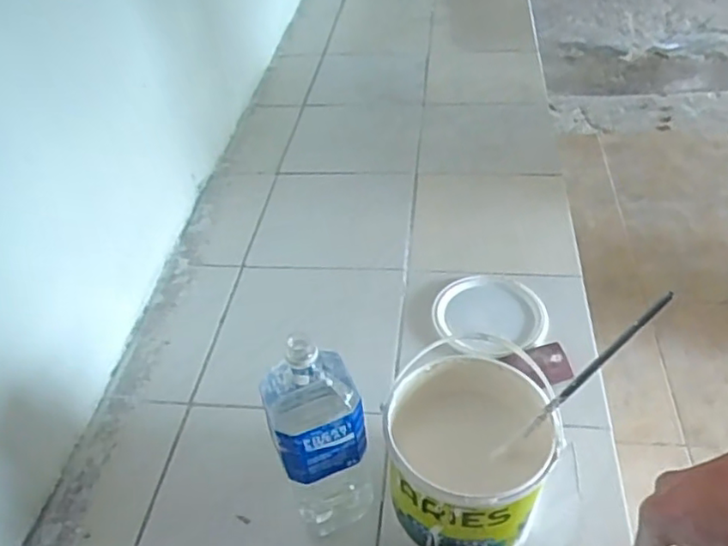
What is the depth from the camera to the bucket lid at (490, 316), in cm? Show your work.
Edge pixels: (433, 301), (549, 317)
Actual size across the line of sight ≈ 18.9 cm
Size in pixels = √((549 − 433)² + (317 − 301)²) = 117 px
Focal length ≈ 620 px
Distance = focal length × actual size ÷ size in pixels = 620 × 18.9 ÷ 117 = 100.2 cm
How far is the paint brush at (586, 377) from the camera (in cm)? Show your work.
Edge pixels: (497, 458), (674, 295)
Actual size across the line of sight ≈ 24.3 cm
Size in pixels = √((674 − 497)² + (458 − 295)²) = 241 px
Distance = focal length × actual size ÷ size in pixels = 620 × 24.3 ÷ 241 = 62.5 cm
